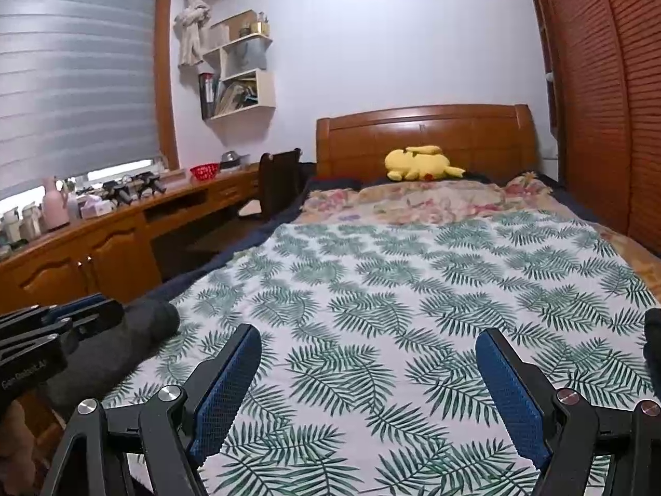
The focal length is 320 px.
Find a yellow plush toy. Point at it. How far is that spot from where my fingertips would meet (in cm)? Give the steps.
Where the fingertips would meet: pixel (371, 331), depth ≈ 12.9 cm
Yellow plush toy: pixel (418, 161), depth ≈ 183.0 cm
Forward = object depth − fingertip depth = 183.0 − 12.9 = 170.1 cm
Right of the fingertips ≈ 29.1 cm
Down from the fingertips ≈ -51.2 cm
Straight-line distance = √(forward² + right² + down²) = √(170.1² + 29.1² + (-51.2)²) = 180.0 cm
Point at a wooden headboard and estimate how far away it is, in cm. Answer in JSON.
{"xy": [490, 141], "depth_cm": 188.0}
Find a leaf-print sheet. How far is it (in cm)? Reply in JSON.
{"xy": [369, 453], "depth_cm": 32.1}
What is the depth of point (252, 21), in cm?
190.3
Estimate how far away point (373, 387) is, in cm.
44.7
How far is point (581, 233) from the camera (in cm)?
75.8
